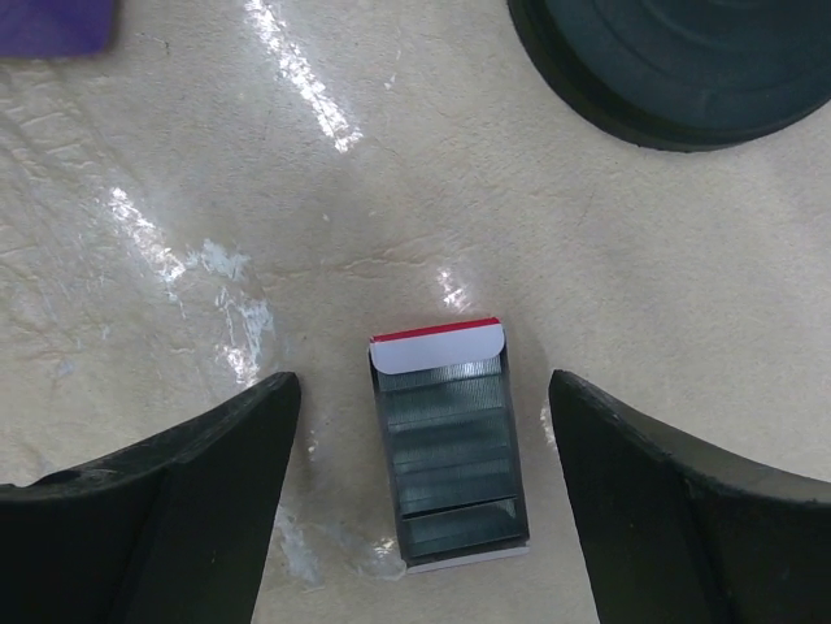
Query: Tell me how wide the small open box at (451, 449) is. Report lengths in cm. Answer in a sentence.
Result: The estimated width of the small open box at (451, 449) is 3.9 cm.
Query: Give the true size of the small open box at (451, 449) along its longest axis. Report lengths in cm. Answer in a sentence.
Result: The overall length of the small open box at (451, 449) works out to 7.2 cm.
